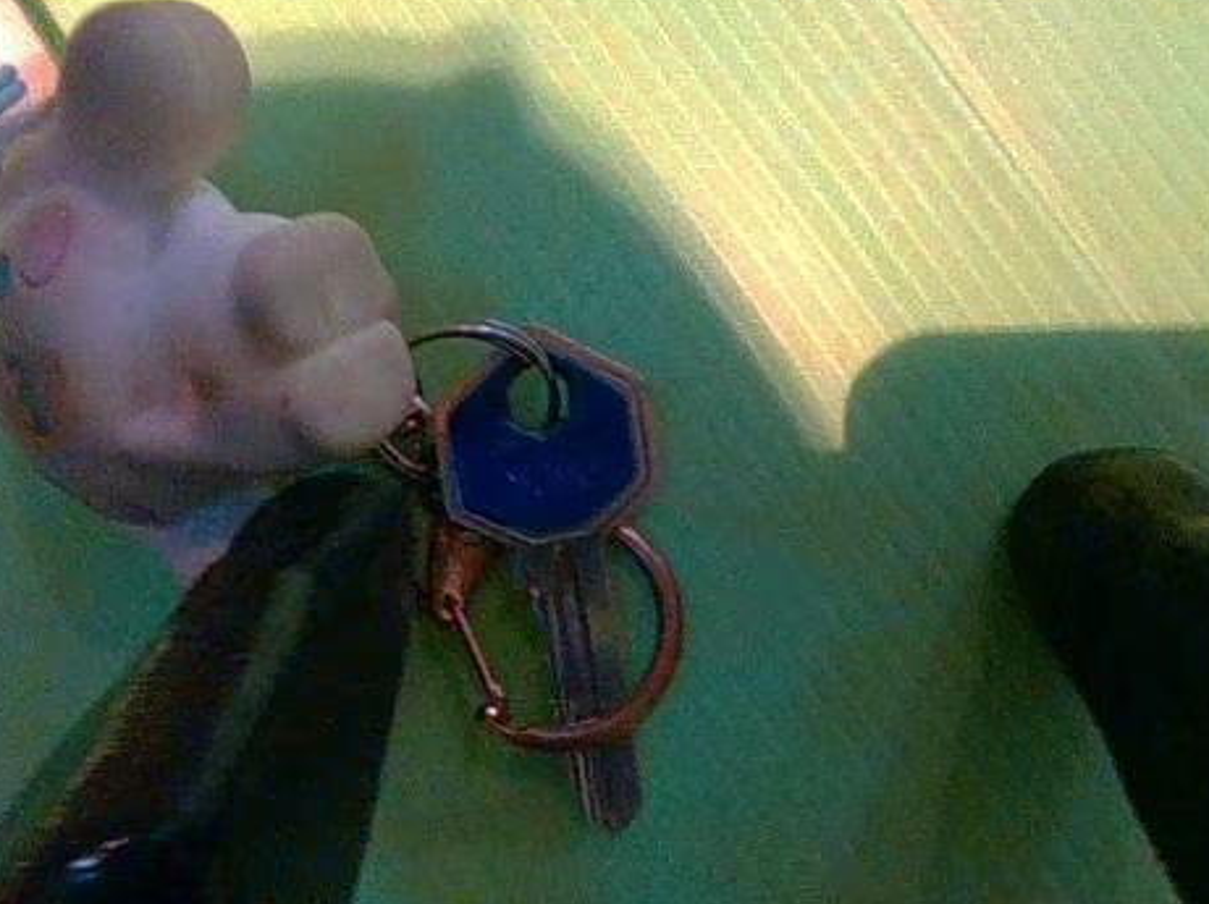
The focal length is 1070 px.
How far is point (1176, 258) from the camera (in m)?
0.10
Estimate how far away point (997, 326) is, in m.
0.10
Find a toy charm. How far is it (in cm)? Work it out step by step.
Location: (158, 307)
Edge pixels: (43, 112), (282, 476)
Apparent span = √((282 − 43)² + (476 − 112)²) = 435 px
Actual span ≈ 3.6 cm
Distance from the camera = focal length × actual span / apparent span = 1070 × 3.6 / 435 = 8.9 cm
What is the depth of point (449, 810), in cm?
10.6
